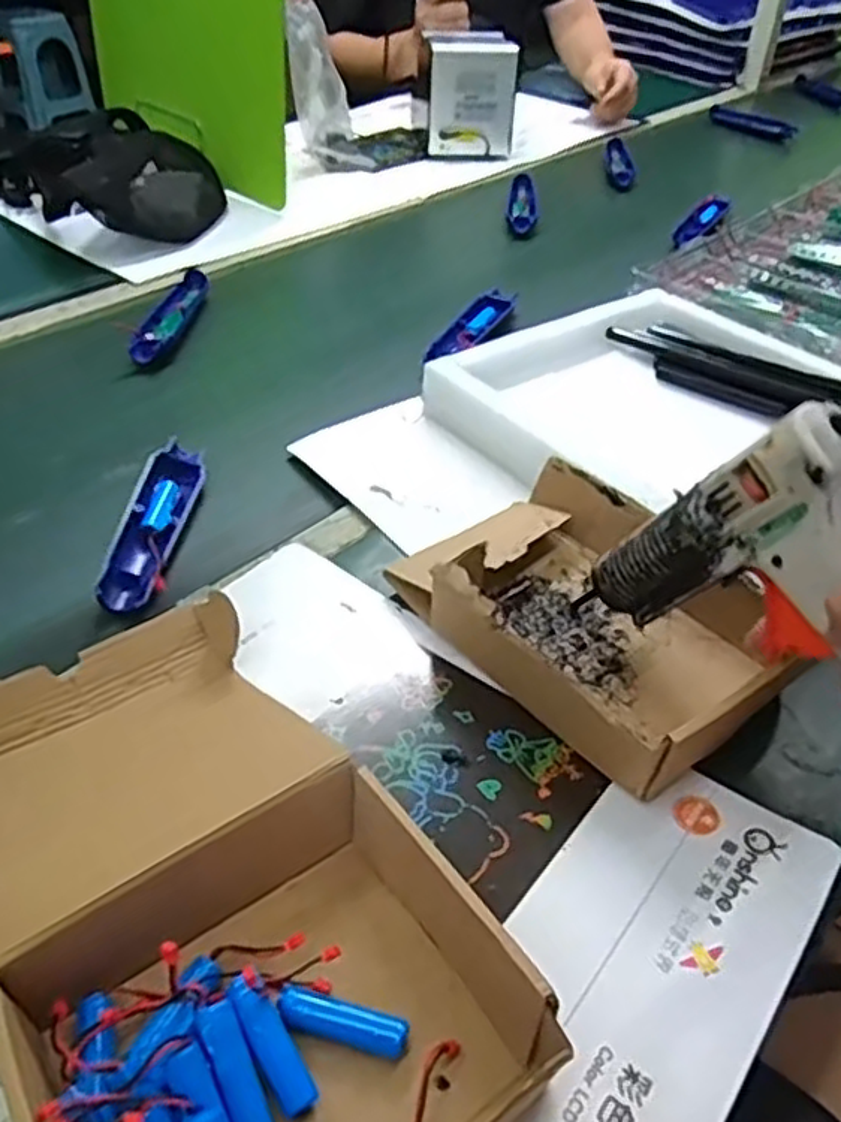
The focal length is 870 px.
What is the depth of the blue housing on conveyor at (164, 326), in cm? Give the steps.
Opposite edges: (207, 277), (135, 367)
Physical span ~ 11.2 cm
Span in the image = sqrt((207 - 135)**2 + (367 - 277)**2) = 115 px
Depth = focal length * physical span / span in the image = 870 * 11.2 / 115 = 84.7 cm
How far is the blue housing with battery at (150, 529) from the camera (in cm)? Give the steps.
Opposite edges: (184, 449), (115, 616)
Physical span ~ 12.4 cm
Span in the image = sqrt((184 - 115)**2 + (616 - 449)**2) = 181 px
Depth = focal length * physical span / span in the image = 870 * 12.4 / 181 = 59.6 cm
